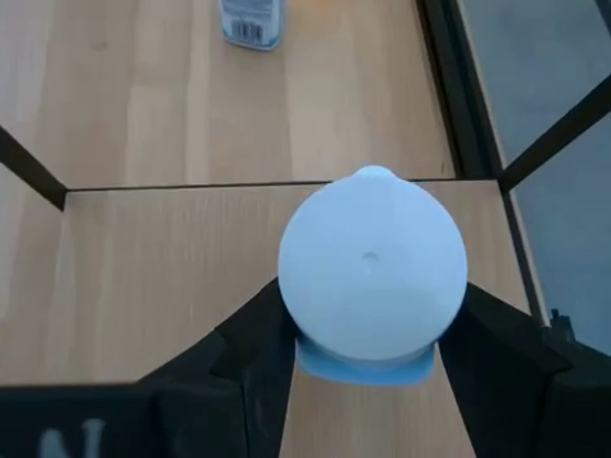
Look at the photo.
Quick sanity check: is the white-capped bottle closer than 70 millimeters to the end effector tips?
Yes
